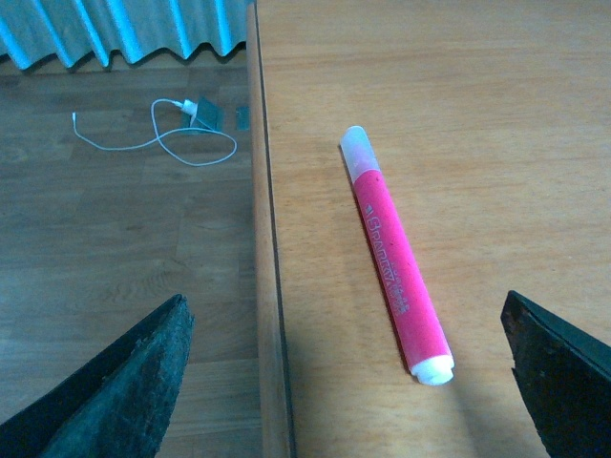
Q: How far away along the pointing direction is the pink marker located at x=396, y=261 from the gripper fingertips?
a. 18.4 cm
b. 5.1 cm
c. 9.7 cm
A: b.
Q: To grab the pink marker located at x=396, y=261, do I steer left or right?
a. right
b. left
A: a.
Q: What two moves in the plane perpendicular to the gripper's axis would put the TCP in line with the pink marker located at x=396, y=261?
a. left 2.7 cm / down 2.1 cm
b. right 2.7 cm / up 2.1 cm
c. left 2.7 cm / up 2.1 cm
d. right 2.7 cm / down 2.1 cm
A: d.
